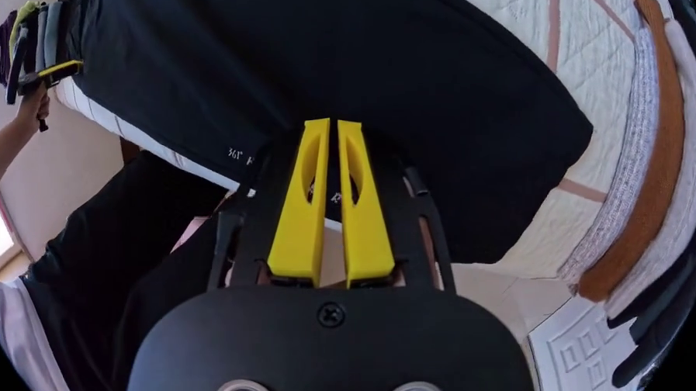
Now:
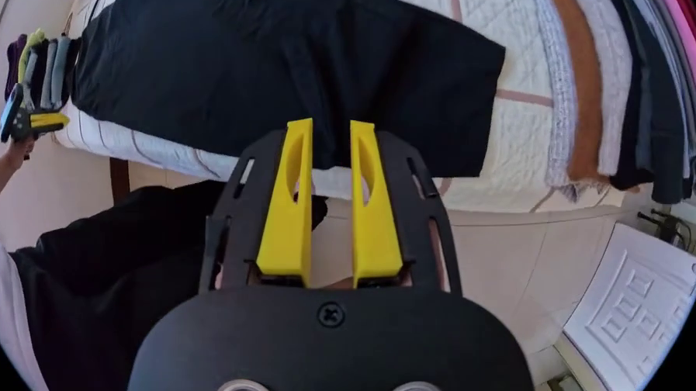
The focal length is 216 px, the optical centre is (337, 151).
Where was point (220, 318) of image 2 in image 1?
on the gripper
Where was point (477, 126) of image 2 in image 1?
[518, 218]
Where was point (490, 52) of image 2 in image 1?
[574, 128]
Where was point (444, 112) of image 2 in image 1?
[487, 198]
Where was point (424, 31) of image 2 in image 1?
[502, 75]
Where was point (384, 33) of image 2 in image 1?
[439, 65]
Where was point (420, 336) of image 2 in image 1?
on the gripper
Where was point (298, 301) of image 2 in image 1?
on the gripper
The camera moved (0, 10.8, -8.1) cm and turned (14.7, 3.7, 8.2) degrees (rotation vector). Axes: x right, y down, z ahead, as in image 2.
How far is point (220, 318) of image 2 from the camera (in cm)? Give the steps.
Match in image 1: it moves with the camera, so can't triangulate
Depth ~ 4.1 cm
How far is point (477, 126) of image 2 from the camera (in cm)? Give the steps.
Match in image 1: (518, 218)
Lens distortion: too large to triangulate
Depth ~ 22.9 cm
